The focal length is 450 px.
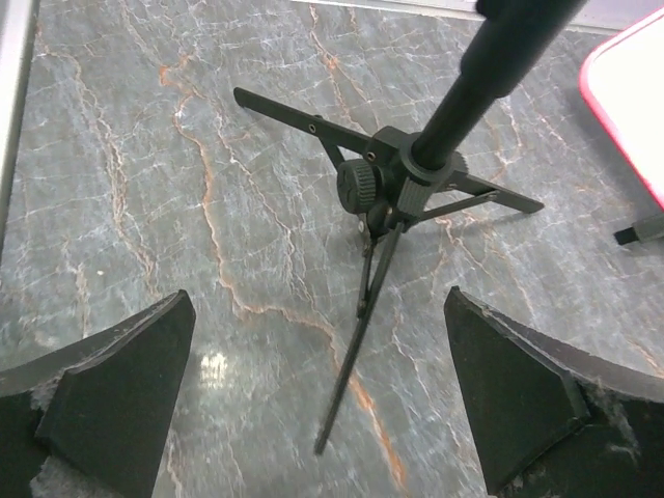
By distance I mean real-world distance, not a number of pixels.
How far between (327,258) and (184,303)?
100 millimetres

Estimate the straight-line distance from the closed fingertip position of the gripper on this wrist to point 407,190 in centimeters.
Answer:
5.6

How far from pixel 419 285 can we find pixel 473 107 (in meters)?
0.113

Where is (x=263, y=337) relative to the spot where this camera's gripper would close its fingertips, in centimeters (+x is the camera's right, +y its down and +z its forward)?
(-2.7, 2.3, 5.6)

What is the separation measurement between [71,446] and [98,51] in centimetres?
23.6

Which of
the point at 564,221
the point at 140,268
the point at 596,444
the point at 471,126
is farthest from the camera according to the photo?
the point at 564,221

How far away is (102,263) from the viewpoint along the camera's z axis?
0.660 feet

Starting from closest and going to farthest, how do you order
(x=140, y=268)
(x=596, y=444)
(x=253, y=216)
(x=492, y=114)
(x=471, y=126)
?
(x=596, y=444)
(x=471, y=126)
(x=140, y=268)
(x=253, y=216)
(x=492, y=114)

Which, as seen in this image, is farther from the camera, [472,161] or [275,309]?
[472,161]

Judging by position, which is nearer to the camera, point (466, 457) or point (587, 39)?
point (466, 457)

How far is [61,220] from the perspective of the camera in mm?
204

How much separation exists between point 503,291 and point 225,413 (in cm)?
15.7

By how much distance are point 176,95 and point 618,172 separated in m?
0.288

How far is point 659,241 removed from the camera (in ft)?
0.948

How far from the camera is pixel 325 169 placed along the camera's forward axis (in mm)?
249

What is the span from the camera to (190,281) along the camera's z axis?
0.207 metres

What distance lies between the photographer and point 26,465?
2.62 inches

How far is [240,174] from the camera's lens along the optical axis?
9.26 inches

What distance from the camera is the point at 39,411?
6.9cm

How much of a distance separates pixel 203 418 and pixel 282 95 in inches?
7.07

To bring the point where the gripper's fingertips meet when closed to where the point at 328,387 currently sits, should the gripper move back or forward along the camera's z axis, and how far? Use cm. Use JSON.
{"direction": "forward", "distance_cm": 5.4}

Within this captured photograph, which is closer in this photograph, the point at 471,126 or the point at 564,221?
the point at 471,126

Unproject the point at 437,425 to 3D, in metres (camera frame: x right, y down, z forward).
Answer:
(0.049, 0.082, 0.209)

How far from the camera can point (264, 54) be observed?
0.890ft

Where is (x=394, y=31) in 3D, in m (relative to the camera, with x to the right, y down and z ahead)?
(0.043, -0.149, 0.307)

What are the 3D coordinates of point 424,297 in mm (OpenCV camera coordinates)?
(48, 25, 233)

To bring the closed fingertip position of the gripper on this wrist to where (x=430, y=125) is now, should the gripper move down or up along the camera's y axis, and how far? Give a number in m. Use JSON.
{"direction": "up", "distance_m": 0.061}
